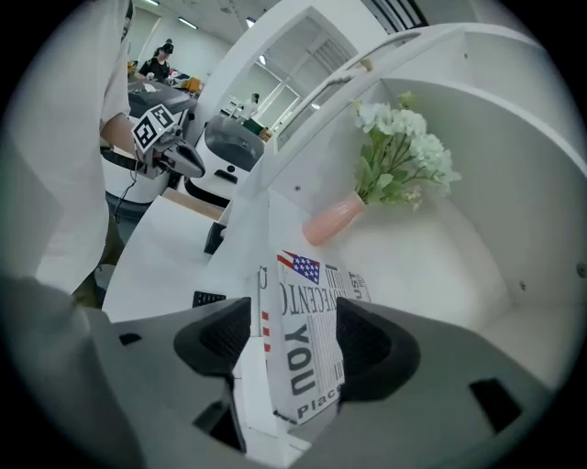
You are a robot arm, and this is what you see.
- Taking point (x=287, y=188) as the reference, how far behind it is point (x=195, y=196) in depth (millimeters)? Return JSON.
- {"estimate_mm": 578}
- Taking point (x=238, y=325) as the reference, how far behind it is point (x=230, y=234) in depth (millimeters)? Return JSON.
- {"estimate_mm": 335}
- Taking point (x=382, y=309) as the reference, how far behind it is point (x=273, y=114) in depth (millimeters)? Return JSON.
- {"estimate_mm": 3458}
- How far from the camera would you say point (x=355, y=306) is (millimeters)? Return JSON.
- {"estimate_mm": 70}
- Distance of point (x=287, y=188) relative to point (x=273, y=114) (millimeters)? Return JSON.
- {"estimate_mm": 4862}
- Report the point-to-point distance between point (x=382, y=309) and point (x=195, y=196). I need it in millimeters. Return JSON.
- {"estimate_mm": 1162}
